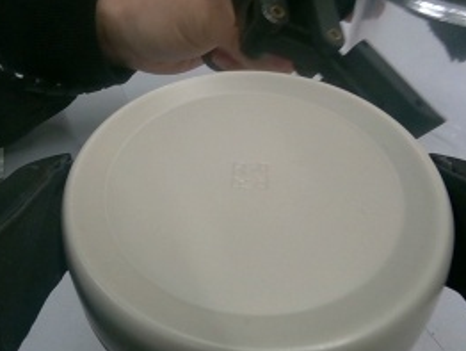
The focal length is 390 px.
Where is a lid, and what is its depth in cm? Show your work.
Location: (258, 214)
Edge pixels: (63, 217), (452, 217)
Apparent size = 452 - 63 = 389 px
Physical size: about 7.3 cm
Distance = focal length * physical size / apparent size = 390 * 7.3 / 389 = 7.3 cm
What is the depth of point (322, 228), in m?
0.07
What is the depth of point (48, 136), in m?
0.32
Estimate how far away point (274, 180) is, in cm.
7.9
